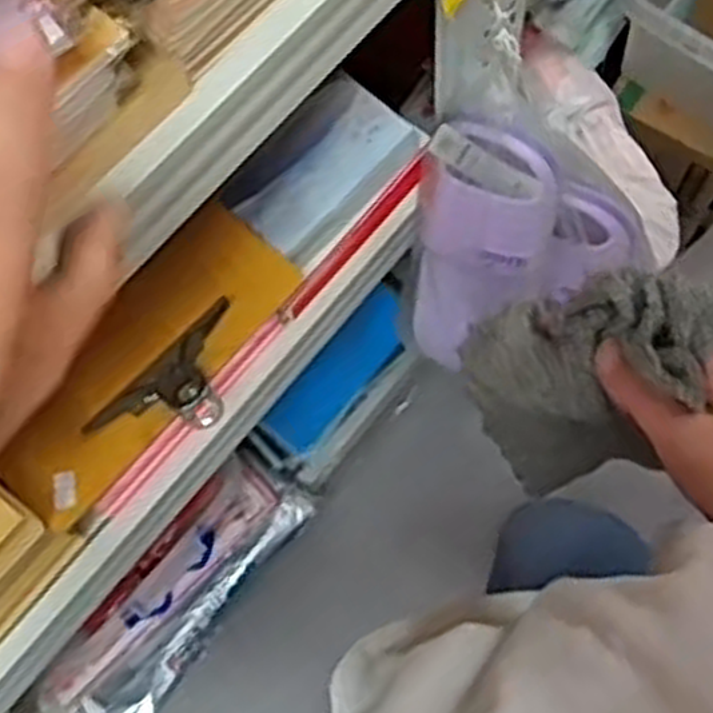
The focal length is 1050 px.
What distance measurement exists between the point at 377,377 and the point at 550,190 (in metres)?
0.509

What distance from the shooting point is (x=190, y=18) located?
45.1 centimetres

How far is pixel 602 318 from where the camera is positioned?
427 millimetres

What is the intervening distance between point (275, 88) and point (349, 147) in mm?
246

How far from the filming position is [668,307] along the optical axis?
1.348 feet

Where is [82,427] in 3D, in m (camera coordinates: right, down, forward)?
(-0.173, 0.041, 0.712)

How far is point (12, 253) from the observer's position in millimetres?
227

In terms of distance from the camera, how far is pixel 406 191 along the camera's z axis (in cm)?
83.9

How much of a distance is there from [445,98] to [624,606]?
0.514m

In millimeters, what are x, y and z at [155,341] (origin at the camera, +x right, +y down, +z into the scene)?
(-131, -14, 720)

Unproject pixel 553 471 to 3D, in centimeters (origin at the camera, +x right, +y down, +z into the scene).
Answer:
(10.7, 6.0, 57.2)

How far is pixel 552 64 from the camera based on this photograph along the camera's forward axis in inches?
41.28

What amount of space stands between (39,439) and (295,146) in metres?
0.280

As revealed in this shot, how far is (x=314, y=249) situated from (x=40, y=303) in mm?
532

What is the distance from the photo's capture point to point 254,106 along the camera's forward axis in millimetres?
556

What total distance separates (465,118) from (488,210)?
0.080 metres

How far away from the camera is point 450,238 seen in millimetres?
853

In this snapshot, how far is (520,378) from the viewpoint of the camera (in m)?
0.459
